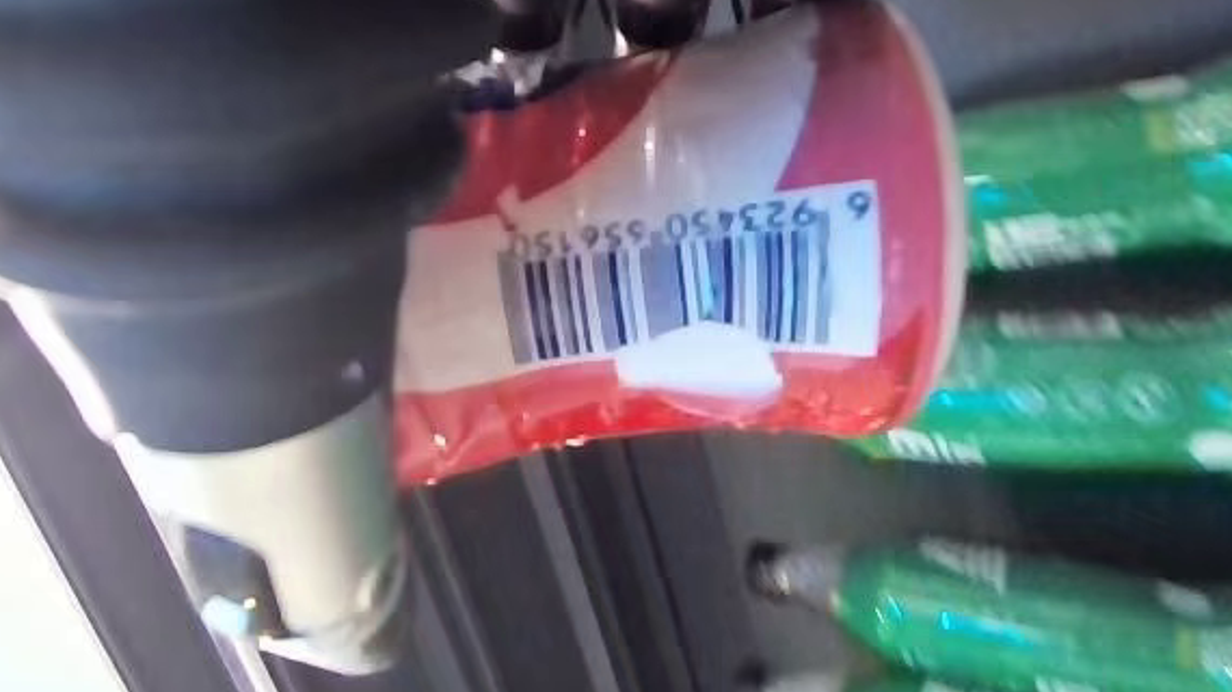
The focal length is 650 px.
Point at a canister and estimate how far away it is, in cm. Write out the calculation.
Location: (722, 267)
Edge pixels: (648, 55), (692, 429)
Size in the image = sqrt((692 - 648)^2 + (429 - 55)^2) = 377 px
Physical size ≈ 5.6 cm
Depth = focal length * physical size / size in the image = 650 * 5.6 / 377 = 9.7 cm
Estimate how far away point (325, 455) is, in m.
0.069
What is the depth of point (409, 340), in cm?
9.8
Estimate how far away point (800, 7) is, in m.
0.090
